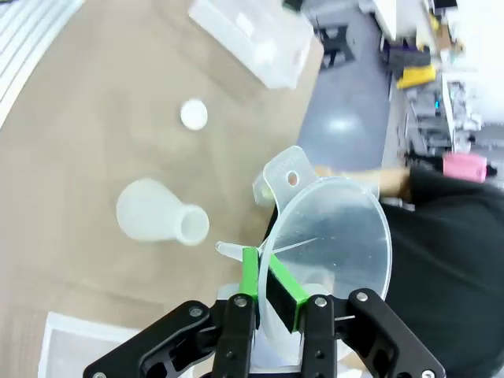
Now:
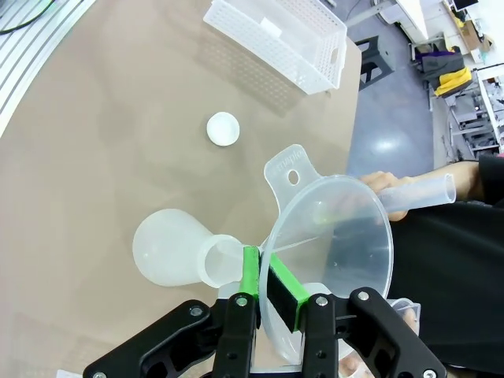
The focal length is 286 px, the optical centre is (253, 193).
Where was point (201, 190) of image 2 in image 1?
[171, 165]
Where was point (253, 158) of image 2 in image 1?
[215, 140]
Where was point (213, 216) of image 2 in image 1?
[179, 187]
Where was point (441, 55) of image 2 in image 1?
[409, 51]
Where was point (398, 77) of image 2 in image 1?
[361, 64]
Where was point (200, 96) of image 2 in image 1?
[178, 85]
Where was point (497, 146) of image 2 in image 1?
[450, 146]
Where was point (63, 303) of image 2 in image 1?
[57, 254]
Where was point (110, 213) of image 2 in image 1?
[99, 180]
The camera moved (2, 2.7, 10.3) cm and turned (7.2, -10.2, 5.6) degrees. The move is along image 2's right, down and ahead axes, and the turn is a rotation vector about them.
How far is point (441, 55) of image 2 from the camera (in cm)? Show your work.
In image 1: (409, 51)
Lens distortion: too large to triangulate
Estimated depth ~ 260.6 cm
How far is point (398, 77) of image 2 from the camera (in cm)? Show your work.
In image 1: (361, 64)
Lens distortion: too large to triangulate
Estimated depth ~ 279.7 cm
